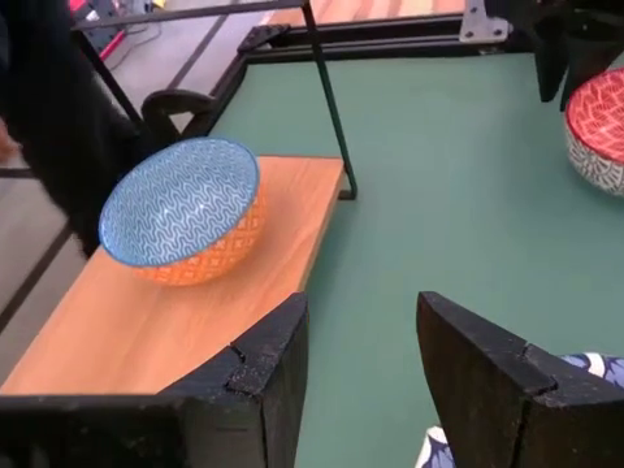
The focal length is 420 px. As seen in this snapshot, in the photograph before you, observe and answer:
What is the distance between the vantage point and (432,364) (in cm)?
9.3

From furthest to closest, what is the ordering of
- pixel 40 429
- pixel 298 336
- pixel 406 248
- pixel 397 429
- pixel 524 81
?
pixel 524 81 → pixel 406 248 → pixel 397 429 → pixel 298 336 → pixel 40 429

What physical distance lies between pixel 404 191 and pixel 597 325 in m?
0.201

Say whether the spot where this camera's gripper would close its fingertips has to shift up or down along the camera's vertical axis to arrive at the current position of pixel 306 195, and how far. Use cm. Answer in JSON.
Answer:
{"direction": "up", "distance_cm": 5.3}

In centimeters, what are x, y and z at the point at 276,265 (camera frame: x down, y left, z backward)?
(2.4, 2.7, -32.5)

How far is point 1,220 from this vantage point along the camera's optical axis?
7.145ft

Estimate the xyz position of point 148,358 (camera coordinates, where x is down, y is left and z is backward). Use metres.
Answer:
(0.089, 0.117, -0.303)

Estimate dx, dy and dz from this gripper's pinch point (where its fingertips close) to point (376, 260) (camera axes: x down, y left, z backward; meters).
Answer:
(0.004, -0.044, -0.265)

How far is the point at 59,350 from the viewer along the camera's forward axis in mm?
331

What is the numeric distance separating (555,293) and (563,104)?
166 mm

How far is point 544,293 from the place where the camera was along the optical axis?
1.031 ft

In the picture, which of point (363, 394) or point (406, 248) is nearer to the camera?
point (363, 394)

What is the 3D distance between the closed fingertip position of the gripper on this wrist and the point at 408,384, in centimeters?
21.3

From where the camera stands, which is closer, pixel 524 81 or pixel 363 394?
pixel 363 394

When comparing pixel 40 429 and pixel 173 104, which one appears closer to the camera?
pixel 40 429

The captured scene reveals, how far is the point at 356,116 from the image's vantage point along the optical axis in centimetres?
52.3

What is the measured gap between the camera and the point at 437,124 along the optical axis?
47.4 centimetres

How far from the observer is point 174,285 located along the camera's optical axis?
31.0 centimetres

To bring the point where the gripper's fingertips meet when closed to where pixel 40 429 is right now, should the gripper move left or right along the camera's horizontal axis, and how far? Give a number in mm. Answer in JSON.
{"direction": "left", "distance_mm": 36}

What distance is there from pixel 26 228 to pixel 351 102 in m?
2.113

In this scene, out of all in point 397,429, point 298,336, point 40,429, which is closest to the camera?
point 40,429

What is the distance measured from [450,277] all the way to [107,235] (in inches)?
10.43

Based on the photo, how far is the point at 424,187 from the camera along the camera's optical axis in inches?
16.38

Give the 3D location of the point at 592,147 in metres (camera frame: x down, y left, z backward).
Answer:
(-0.065, -0.210, -0.308)

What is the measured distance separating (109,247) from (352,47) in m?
0.473

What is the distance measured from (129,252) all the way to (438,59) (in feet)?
1.540

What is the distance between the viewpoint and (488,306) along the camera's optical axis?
31.9cm
